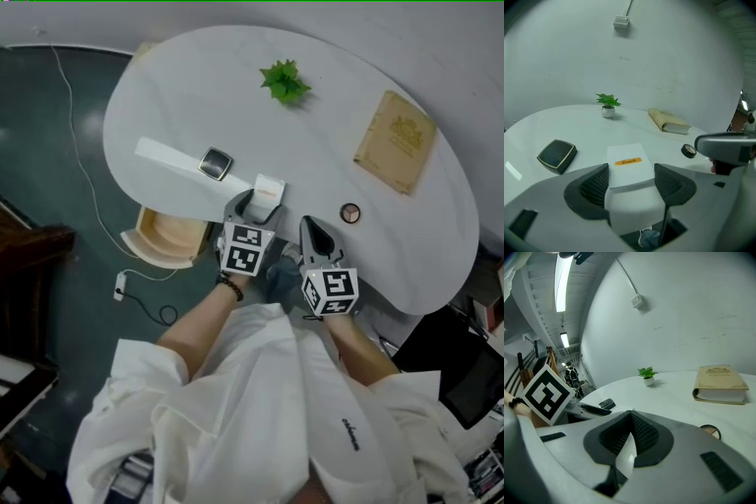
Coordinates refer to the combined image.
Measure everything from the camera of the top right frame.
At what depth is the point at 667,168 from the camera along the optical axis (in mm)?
73

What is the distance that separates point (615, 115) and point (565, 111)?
0.935 ft

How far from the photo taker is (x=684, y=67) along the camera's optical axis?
400 millimetres

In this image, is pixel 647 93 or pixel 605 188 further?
pixel 647 93

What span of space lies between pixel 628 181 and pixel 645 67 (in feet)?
1.90

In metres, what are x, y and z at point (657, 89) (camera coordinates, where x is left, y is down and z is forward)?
(-0.197, -0.264, 0.489)

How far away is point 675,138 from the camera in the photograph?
0.889 ft

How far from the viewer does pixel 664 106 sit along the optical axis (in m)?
0.55

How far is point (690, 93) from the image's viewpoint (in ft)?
1.63

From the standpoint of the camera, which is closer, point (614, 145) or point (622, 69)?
point (614, 145)

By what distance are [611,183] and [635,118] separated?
0.33 metres

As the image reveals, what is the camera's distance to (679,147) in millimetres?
223

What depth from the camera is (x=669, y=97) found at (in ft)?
1.69

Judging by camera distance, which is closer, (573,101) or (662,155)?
(662,155)

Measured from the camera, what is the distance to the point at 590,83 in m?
0.45

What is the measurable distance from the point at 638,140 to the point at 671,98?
49.5cm

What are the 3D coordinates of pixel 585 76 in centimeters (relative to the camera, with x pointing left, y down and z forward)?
(31.2, -34.6, 42.0)

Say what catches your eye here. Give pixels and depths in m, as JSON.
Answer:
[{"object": "white makeup box", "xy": [624, 153], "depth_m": 0.110}]
